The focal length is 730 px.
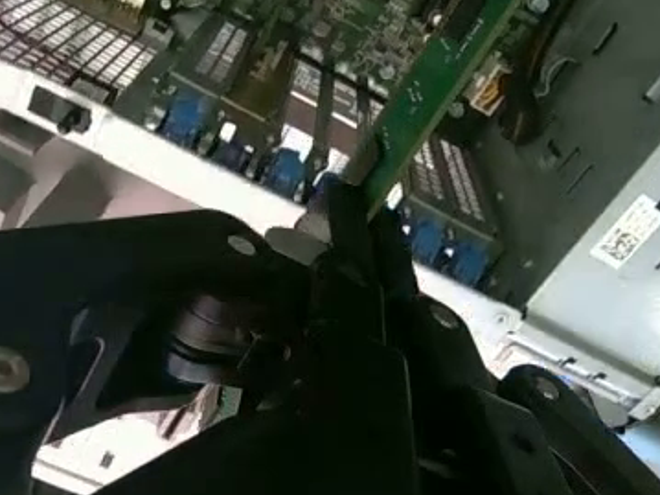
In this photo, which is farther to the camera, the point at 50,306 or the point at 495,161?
the point at 495,161

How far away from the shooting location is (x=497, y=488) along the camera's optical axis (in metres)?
0.086

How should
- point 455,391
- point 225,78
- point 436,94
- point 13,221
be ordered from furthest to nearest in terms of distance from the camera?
1. point 13,221
2. point 225,78
3. point 436,94
4. point 455,391

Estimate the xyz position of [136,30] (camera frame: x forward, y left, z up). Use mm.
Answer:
(334, 89, 100)

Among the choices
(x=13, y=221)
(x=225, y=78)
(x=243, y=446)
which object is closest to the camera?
(x=243, y=446)

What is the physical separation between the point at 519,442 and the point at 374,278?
0.043m

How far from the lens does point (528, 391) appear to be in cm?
12.1

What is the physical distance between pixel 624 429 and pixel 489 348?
0.217 ft

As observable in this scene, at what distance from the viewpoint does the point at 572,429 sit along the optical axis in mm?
115

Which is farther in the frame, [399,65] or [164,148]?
[399,65]

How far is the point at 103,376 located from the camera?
99 millimetres

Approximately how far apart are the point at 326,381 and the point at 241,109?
196mm

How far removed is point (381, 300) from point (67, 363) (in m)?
0.059

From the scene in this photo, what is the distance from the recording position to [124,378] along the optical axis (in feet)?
0.339

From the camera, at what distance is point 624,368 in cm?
27.5

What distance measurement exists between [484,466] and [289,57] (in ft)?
0.951

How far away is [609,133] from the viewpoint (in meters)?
0.269

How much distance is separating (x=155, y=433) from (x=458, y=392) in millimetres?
459

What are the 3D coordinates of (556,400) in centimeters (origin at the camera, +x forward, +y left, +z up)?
(12.1, -3.8, -2.5)

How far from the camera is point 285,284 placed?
0.388 ft

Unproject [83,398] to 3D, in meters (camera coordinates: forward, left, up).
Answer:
(0.096, 0.033, -0.020)

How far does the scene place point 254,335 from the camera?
116 mm

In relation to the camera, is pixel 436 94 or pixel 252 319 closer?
pixel 252 319
